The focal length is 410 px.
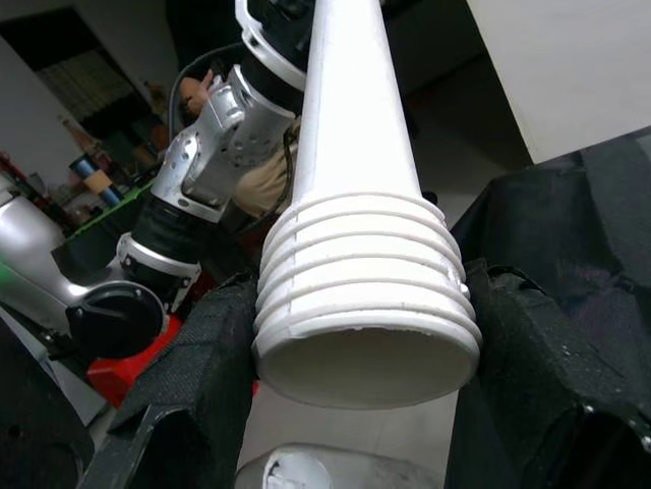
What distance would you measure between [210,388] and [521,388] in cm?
5.3

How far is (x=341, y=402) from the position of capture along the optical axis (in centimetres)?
9.4

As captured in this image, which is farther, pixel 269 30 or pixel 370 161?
pixel 269 30

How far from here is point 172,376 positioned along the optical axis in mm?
65

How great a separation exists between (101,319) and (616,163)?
378 millimetres

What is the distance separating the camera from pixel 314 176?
95 mm

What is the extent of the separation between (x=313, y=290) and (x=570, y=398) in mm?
43

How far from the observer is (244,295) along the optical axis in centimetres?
8.7

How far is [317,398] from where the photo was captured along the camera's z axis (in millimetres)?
92

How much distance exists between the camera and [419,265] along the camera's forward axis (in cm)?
7.8

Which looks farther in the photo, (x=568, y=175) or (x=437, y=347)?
(x=568, y=175)

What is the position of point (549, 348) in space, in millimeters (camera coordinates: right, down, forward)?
(35, 17, 65)

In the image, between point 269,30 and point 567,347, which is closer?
point 567,347

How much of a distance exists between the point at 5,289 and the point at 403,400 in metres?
0.337

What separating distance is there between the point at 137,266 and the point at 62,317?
6.9 cm

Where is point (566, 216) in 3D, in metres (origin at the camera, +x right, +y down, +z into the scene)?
(0.139, -0.014, 0.240)

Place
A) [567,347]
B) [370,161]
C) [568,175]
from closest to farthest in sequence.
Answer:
[567,347] → [370,161] → [568,175]

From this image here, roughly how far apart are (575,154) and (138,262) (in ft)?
1.112

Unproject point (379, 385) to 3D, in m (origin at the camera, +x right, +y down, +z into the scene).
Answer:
(0.012, 0.033, 0.093)

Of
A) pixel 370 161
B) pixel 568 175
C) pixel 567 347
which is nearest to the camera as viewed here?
pixel 567 347

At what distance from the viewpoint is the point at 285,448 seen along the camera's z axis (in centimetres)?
37.1

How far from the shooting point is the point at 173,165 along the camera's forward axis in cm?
32.9

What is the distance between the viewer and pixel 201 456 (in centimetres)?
6.6
